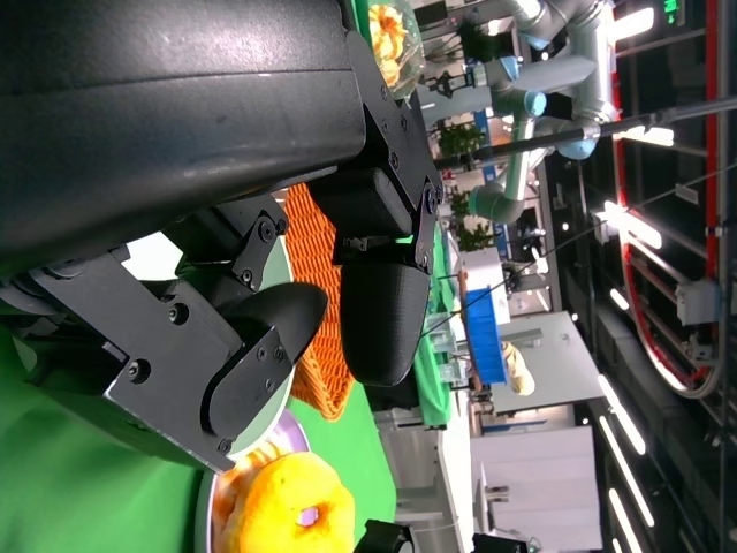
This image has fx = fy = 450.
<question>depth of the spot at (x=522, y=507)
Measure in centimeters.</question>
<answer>427.5cm</answer>
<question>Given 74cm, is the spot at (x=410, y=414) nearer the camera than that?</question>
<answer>No</answer>
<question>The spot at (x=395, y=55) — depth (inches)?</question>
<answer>40.9in</answer>
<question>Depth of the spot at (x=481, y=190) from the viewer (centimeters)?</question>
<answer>170.1cm</answer>
